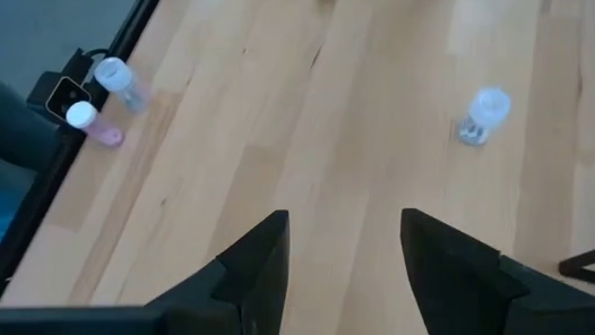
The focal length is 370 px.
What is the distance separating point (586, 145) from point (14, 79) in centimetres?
194.6

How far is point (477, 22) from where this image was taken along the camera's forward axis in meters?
0.422

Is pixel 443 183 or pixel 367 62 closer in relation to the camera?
pixel 443 183

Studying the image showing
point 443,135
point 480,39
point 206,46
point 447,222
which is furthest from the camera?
point 206,46

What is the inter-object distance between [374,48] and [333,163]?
153mm

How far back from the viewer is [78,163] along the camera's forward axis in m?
0.422

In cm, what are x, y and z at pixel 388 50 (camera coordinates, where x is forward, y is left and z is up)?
(42.3, -10.7, 13.7)

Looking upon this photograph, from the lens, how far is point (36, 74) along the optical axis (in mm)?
1566

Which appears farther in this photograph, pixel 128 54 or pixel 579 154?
pixel 128 54

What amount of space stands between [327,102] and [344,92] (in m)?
0.023

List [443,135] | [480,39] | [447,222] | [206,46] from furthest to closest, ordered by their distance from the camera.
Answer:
1. [206,46]
2. [480,39]
3. [443,135]
4. [447,222]

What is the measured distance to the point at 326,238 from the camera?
1.168 feet

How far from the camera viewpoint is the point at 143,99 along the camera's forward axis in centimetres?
42.7

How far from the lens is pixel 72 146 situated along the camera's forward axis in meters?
0.428

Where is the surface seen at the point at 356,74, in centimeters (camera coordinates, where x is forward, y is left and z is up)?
(41.7, -6.9, 10.7)

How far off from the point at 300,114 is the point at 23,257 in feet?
1.070

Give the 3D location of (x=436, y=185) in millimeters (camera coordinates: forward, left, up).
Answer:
(360, -139, -17)

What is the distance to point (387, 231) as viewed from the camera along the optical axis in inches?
13.80

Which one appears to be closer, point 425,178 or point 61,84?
point 425,178

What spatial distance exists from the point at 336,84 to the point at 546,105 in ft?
0.744

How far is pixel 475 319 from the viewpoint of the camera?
0.227 ft

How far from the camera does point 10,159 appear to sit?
91.1 cm

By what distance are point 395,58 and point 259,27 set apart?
17.2cm
